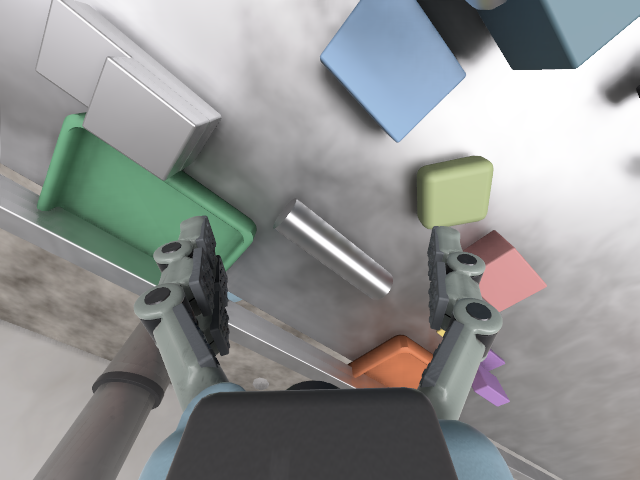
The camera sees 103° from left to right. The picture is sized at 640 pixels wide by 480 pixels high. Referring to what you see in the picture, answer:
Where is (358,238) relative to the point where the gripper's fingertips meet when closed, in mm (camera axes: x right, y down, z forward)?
(38, -4, 119)

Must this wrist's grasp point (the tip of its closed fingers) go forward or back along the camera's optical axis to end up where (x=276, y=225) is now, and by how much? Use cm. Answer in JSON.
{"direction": "forward", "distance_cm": 8.1}

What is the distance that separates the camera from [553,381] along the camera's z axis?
0.41 metres

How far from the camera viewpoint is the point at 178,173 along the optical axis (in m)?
0.22

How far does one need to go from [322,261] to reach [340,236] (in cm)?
2.9

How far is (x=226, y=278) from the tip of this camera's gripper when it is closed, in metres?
0.06

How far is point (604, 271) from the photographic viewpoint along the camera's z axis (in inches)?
11.27

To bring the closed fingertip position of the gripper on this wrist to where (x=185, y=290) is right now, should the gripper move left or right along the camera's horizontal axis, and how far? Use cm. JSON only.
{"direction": "left", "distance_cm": 5.0}

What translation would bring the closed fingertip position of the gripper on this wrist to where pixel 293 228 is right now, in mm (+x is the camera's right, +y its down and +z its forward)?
(-24, -12, 74)

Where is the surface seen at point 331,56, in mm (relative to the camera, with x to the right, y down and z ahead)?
(7, -110, 153)

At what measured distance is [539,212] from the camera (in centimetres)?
24.7

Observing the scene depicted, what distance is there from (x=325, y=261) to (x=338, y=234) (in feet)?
0.09

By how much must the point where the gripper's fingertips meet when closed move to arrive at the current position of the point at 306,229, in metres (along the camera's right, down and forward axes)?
(-0.013, -0.012, 0.076)

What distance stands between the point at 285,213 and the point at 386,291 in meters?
0.13

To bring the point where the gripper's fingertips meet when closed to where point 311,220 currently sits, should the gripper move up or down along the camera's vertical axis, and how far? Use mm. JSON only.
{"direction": "up", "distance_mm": 20}

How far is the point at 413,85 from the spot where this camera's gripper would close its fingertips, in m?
0.12

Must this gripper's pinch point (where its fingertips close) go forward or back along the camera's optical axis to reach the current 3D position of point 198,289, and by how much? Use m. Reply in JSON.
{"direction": "back", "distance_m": 0.053}

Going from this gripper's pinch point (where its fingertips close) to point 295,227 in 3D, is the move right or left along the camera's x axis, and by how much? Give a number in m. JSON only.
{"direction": "left", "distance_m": 0.022}

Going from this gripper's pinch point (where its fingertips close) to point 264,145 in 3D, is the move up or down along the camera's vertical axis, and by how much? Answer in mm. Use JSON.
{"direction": "up", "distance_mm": 82}

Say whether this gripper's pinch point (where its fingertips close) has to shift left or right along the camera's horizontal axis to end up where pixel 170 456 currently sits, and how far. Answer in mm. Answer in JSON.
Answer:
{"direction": "left", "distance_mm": 28}
